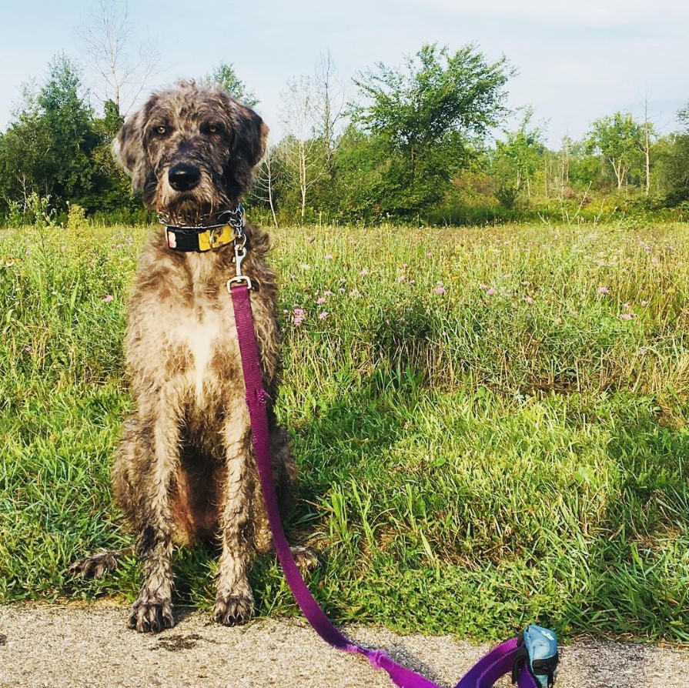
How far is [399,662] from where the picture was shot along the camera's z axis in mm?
2479

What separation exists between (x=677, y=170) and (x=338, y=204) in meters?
24.8

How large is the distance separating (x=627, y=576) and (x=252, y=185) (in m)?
2.44

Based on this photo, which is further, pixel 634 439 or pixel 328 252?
pixel 328 252

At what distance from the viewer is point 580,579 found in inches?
113

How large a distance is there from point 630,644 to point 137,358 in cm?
232

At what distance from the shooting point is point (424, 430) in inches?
177

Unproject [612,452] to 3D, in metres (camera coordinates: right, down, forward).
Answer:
(1.59, 0.64, 4.04)

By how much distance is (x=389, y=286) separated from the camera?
638cm

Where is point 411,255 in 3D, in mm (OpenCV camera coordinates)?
(797, -1049, 8125)

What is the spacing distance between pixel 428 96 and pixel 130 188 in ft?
139

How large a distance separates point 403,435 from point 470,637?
195cm

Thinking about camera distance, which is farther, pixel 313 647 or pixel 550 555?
pixel 550 555

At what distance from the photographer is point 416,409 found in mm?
4953

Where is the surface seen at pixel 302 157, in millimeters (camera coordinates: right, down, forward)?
(-2338, -10308, 37688)

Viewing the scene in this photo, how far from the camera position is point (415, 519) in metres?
3.41

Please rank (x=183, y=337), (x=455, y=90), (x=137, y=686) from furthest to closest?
(x=455, y=90) > (x=183, y=337) > (x=137, y=686)

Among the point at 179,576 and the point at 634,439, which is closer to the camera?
the point at 179,576

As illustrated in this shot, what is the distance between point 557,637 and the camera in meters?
2.62

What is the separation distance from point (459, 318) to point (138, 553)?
3504mm

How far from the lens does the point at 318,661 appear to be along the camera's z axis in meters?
2.47

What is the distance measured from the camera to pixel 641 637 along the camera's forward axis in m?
2.60

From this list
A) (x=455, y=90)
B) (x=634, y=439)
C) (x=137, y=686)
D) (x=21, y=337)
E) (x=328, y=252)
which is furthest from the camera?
(x=455, y=90)
